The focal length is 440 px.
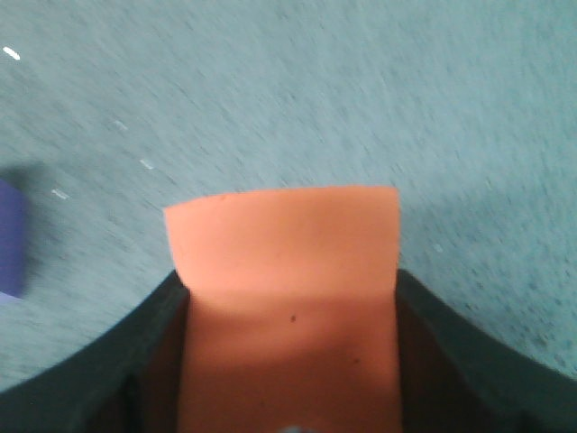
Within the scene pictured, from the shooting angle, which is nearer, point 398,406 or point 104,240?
point 398,406

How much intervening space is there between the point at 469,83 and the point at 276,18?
0.452 feet

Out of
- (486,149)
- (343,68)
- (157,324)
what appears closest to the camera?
(157,324)

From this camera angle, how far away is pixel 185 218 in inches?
4.21

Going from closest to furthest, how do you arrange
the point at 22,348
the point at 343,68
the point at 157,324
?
1. the point at 157,324
2. the point at 22,348
3. the point at 343,68

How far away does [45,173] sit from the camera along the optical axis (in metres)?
0.264

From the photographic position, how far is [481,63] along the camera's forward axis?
0.294 m

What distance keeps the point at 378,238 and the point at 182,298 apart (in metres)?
0.048

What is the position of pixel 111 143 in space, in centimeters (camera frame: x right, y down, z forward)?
(-10.9, -3.2, 27.3)

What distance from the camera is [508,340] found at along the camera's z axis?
226 mm

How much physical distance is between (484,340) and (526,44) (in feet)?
0.924

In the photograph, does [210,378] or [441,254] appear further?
[441,254]

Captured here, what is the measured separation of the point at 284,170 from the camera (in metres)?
0.266

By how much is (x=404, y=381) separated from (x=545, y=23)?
303 millimetres

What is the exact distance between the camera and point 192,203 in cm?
10.7

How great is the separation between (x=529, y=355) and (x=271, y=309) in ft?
0.598

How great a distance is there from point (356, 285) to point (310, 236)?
0.051 ft

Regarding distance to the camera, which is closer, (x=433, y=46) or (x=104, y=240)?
(x=104, y=240)

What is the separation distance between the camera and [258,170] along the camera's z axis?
0.266m

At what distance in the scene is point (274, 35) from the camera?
12.02 inches

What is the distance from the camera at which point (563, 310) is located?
23.1 cm

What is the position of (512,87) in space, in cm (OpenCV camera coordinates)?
(14.3, -7.0, 28.6)

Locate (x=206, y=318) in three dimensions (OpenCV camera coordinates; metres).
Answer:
(-0.019, 0.028, 0.103)
